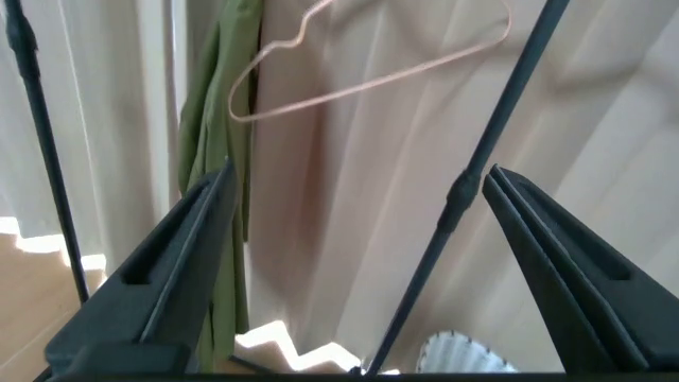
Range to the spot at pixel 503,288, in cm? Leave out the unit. 81.3
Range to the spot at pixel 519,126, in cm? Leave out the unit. 61.4
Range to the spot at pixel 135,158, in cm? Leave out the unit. 79.2
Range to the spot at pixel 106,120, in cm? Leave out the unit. 75.1
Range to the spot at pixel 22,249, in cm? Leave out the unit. 109.5
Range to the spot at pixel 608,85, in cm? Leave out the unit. 55.4
